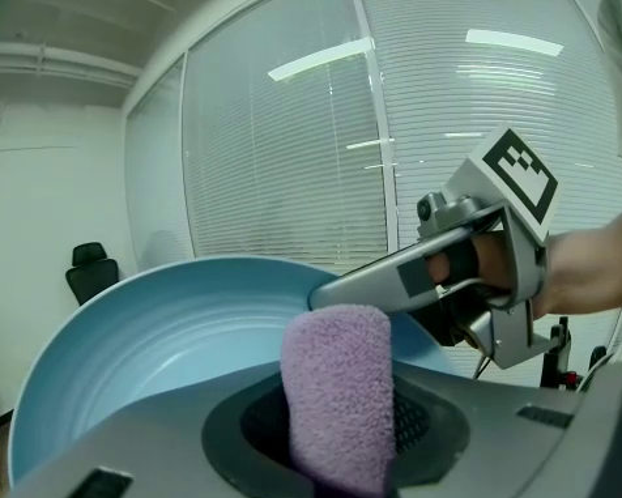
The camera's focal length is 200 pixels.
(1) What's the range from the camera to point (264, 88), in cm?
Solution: 77.6 centimetres
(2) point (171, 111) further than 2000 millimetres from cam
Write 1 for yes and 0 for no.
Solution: 0
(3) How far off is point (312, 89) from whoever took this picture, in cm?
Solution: 69.0 centimetres
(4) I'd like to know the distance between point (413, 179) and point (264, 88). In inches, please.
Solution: 30.7 inches
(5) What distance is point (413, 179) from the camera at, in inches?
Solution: 23.9 inches
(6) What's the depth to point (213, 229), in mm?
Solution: 1047 millimetres
